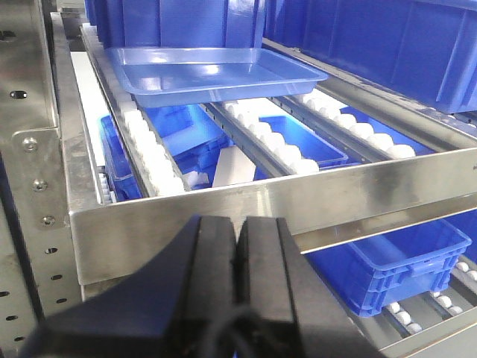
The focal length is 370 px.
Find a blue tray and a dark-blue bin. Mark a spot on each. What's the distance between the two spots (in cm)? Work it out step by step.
Blue tray: pixel (165, 77), depth ≈ 62.2 cm
Dark-blue bin: pixel (381, 270), depth ≈ 83.0 cm
Difference across the image ≈ 59.1 cm
Depth difference = 83.0 − 62.2 = 20.8 cm
Straight-line distance = √(difference across the image² + depth difference²) = √(59.1² + 20.8²) = 62.7 cm
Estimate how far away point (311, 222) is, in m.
0.366
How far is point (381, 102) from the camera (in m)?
0.584
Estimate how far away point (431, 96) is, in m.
0.615
